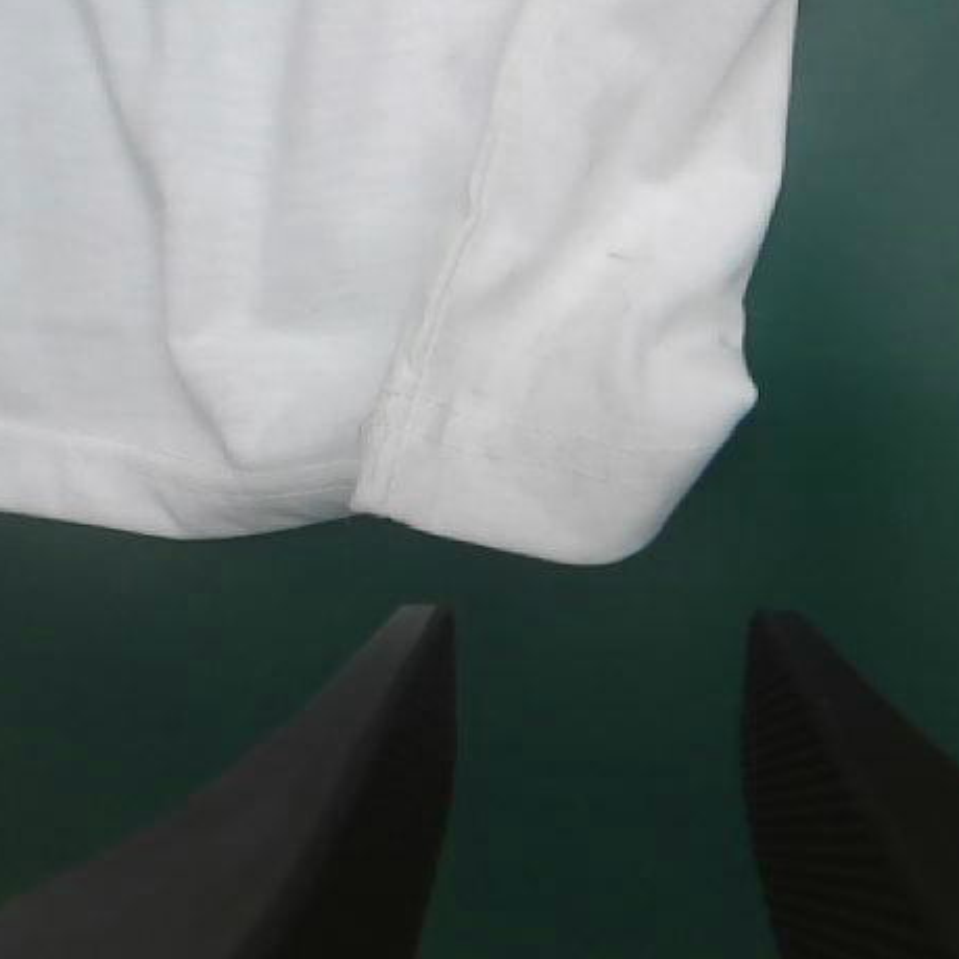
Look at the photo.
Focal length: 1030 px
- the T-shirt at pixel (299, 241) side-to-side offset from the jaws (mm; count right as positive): -62
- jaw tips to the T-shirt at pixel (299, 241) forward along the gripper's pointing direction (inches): 4.4
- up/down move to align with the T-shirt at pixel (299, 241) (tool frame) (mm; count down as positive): -30
